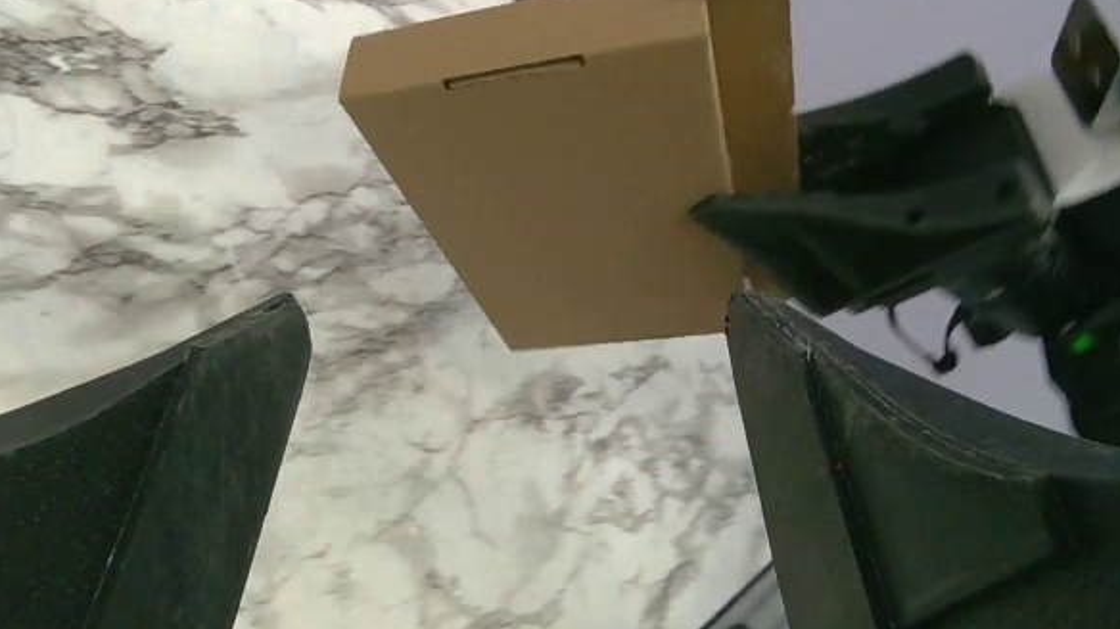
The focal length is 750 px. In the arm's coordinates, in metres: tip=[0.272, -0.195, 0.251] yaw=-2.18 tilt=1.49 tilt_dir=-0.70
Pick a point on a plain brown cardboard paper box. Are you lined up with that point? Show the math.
Plain brown cardboard paper box: at (553, 133)
Where the gripper would land if it went straight down: (33, 492)
Offset right in the image ~ 0.066 m
Offset up in the image ~ 0.108 m
Image right, in the arm's axes = (cos(yaw), sin(yaw)) = (cos(-2.18), sin(-2.18)) = (-0.572, -0.820)
Image up, in the arm's axes = (-sin(yaw), cos(yaw)) = (0.820, -0.572)
Move = offset right * image right + offset up * image up = 0.066 * (-0.572, -0.820) + 0.108 * (0.820, -0.572) = (0.051, -0.116) m
New position = tip + move = (0.272, -0.195) + (0.051, -0.116) = (0.323, -0.311) m
Length of the move = sqrt(0.051**2 + (-0.116)**2) = 0.127 m
Lined up (within 0.02 m)? 0.127 >= 0.02, so no
